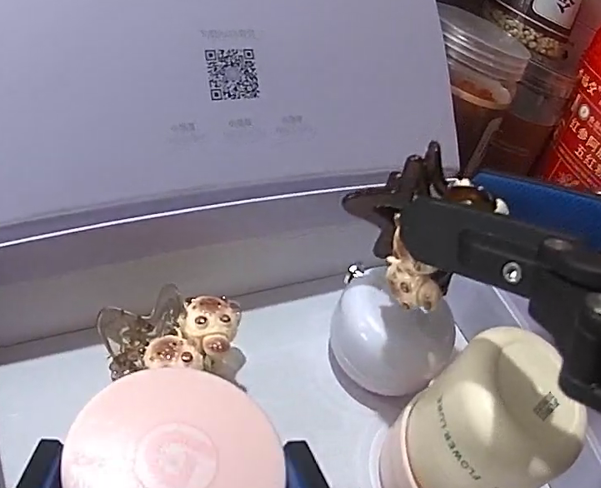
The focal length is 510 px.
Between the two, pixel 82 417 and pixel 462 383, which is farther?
pixel 462 383

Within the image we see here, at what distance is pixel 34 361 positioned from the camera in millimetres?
170

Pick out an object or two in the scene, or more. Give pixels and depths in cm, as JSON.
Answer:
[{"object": "cream bottle", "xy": [491, 440], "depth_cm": 13.0}, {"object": "pink lid", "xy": [172, 471], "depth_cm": 9.7}]

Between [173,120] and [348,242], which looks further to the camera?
[348,242]

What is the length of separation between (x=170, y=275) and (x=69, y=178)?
56mm

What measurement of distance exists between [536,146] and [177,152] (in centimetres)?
24.0

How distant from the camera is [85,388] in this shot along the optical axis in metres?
0.17

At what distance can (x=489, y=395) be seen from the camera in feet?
0.45

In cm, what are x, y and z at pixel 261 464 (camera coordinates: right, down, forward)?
(-0.7, 4.7, 10.3)

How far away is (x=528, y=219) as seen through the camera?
16.2 centimetres

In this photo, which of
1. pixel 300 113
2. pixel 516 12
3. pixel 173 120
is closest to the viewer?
pixel 173 120

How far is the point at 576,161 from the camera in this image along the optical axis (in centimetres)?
28.5

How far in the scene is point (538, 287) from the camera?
0.353 feet

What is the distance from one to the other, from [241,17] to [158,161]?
62mm

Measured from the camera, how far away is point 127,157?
15.7 centimetres

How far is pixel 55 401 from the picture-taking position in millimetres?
162

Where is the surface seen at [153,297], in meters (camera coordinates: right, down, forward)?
(-0.056, 0.020, 0.191)

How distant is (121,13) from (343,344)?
0.468 feet
